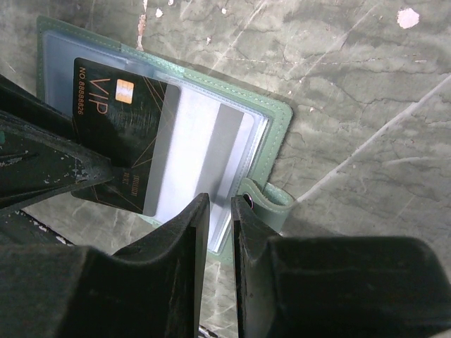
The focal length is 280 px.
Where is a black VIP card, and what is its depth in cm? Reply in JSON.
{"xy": [118, 103], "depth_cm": 14.4}
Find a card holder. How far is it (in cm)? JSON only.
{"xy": [244, 123], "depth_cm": 14.0}
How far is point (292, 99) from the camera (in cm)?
13.0
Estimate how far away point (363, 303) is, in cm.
3.0
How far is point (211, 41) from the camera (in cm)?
13.5
